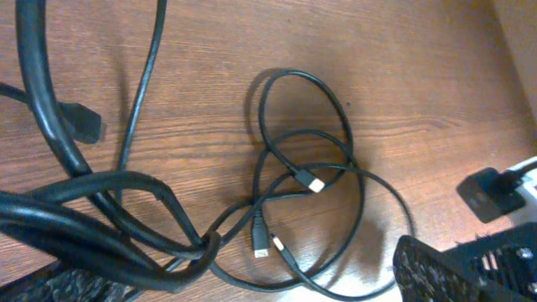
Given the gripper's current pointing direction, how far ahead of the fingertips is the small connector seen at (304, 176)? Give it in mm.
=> 161 millimeters.
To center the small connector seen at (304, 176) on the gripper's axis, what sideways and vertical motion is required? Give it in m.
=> 0.036 meters right, 0.068 meters down.
